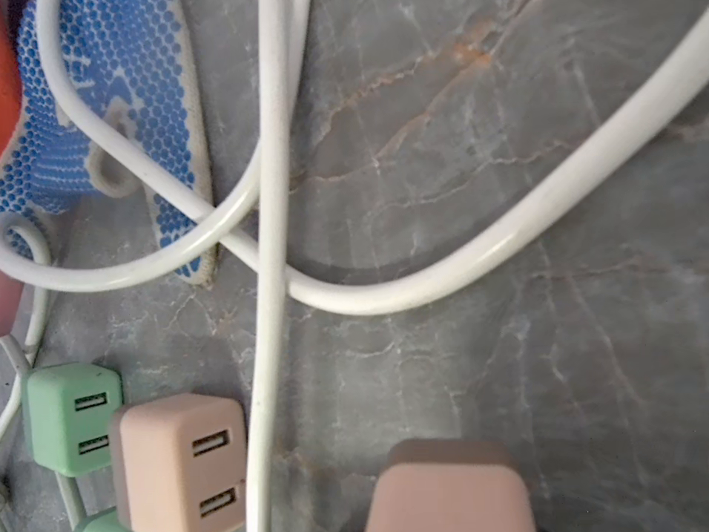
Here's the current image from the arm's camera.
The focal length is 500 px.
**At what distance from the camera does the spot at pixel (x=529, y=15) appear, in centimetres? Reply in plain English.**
From where the picture was taken, the spot at pixel (x=529, y=15) is about 9.6 centimetres away.

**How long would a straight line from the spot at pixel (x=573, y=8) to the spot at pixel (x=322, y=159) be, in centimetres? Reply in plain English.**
The estimated distance from the spot at pixel (x=322, y=159) to the spot at pixel (x=573, y=8) is 7.4 centimetres.

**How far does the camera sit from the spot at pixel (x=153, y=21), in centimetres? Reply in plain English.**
The spot at pixel (x=153, y=21) appears at a camera distance of 18.7 centimetres.

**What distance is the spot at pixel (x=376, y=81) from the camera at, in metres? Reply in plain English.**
The distance from the camera to the spot at pixel (x=376, y=81) is 0.127 metres.

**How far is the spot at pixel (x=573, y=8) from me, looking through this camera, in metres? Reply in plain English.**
In camera coordinates, the spot at pixel (x=573, y=8) has a depth of 0.090 metres.

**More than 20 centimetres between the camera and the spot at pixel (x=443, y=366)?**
No

